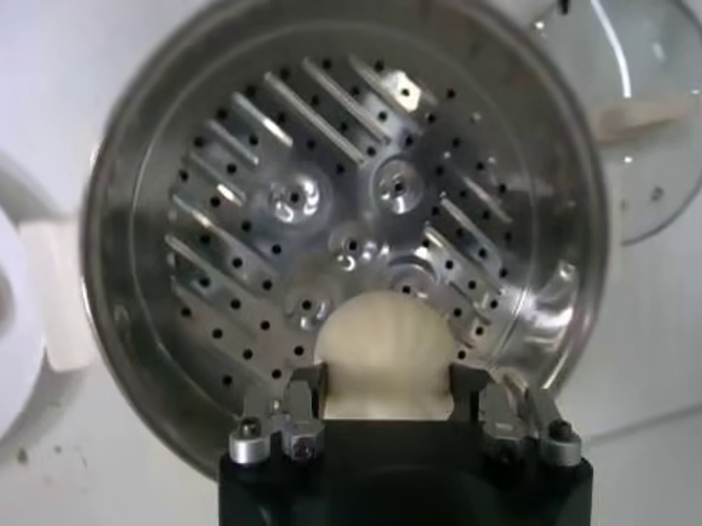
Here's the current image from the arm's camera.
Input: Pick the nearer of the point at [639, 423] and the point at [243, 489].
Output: point at [243, 489]
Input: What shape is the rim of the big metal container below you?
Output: Round
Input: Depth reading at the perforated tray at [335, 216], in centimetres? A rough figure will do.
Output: 32
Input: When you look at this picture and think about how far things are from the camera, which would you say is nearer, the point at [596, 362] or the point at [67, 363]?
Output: point at [67, 363]
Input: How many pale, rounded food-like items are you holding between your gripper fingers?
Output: One
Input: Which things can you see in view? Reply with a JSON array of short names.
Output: ["metal steamer pot with a perforated bottom", "pale bun-like object", "clear lid", "white round object", "black gripper"]
